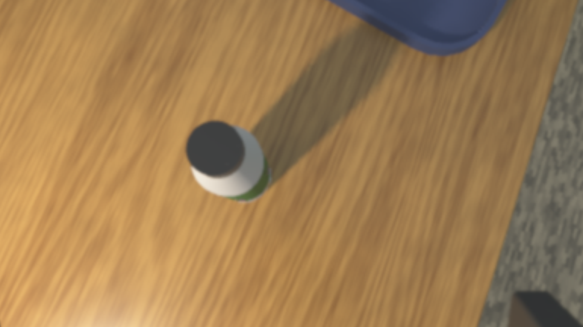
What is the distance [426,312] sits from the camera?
354mm

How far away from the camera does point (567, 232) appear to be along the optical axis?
3.853ft

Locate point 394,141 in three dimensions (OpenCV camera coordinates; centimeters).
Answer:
(8.9, -1.9, 37.3)

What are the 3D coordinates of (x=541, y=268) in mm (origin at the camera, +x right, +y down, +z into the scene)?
(666, 279, 1163)

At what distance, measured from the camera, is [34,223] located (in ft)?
1.209

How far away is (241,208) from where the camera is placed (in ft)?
1.206

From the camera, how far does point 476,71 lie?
1.248 feet

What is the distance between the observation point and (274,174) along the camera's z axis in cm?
37.1

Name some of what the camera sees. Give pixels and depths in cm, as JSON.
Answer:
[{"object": "bottle", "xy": [224, 156], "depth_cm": 23.3}]

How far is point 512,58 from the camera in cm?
38.1

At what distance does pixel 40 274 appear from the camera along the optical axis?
14.29 inches
